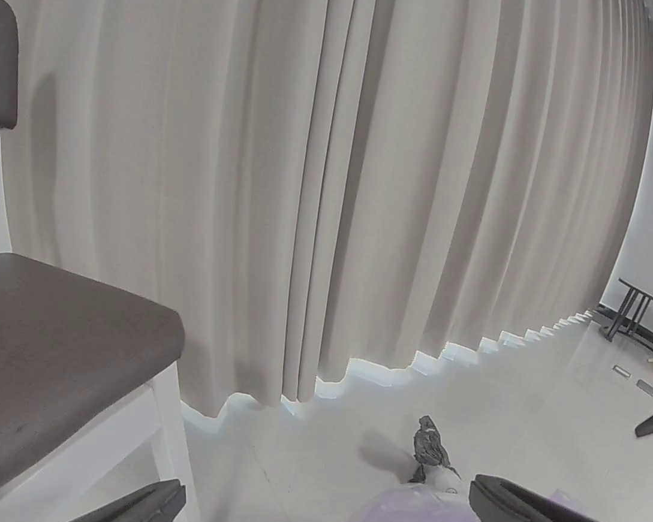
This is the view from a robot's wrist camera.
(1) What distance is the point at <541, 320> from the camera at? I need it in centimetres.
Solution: 150.2 cm from the camera.
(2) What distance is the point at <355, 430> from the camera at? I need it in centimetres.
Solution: 68.4 cm from the camera.
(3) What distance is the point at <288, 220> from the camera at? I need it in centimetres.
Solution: 57.5 cm from the camera.
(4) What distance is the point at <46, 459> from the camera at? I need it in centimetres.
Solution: 10.7 cm from the camera.
